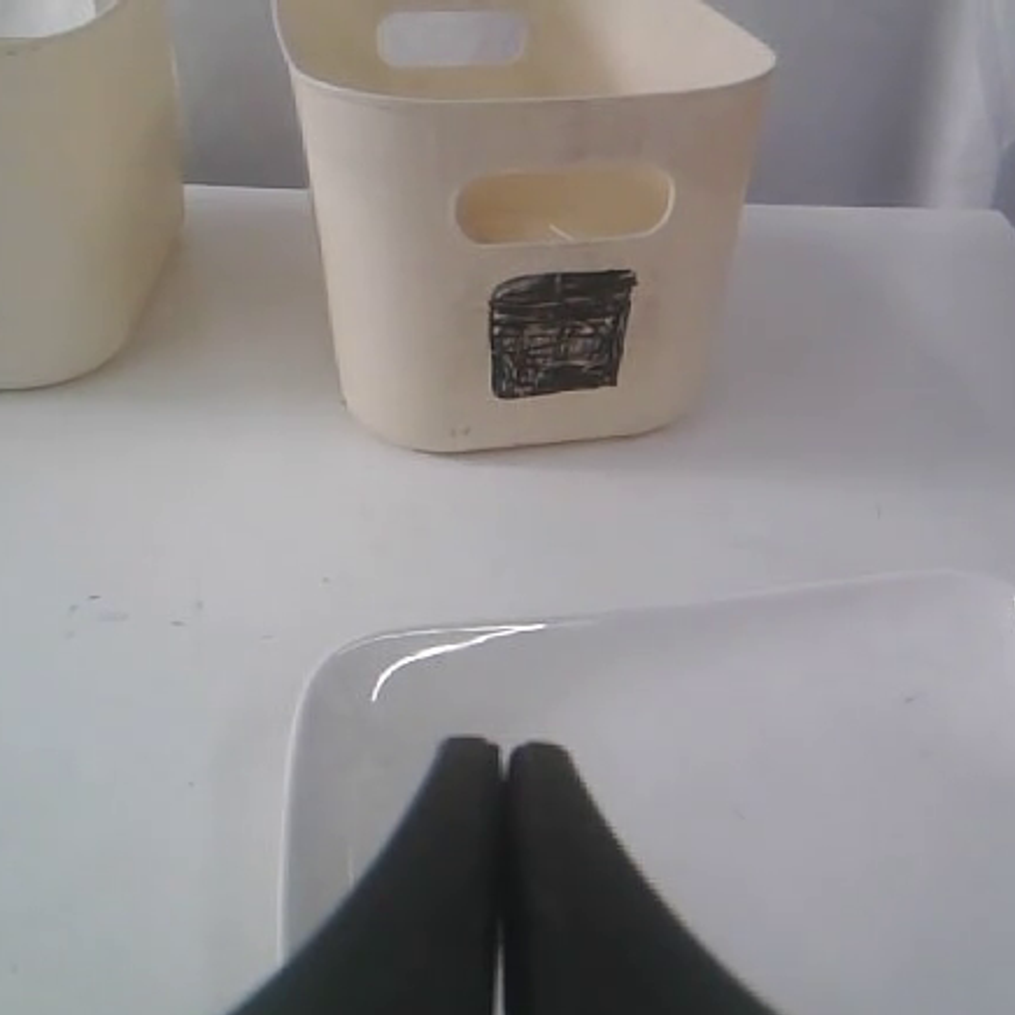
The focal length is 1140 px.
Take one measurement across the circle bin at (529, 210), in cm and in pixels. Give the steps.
Actual size ≈ 15.2 cm
Edge pixels: (320, 225), (736, 225)
Size in pixels = 736 − 320 = 416 px
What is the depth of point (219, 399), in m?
0.524
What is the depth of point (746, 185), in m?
0.417
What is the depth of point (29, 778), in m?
0.342
